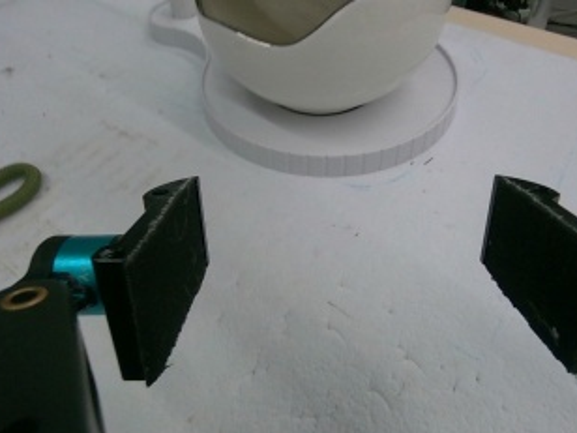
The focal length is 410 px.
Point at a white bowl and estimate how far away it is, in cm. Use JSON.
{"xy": [319, 53], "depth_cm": 18.2}
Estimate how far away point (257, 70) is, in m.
0.198
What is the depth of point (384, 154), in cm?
22.3
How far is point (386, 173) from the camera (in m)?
0.227
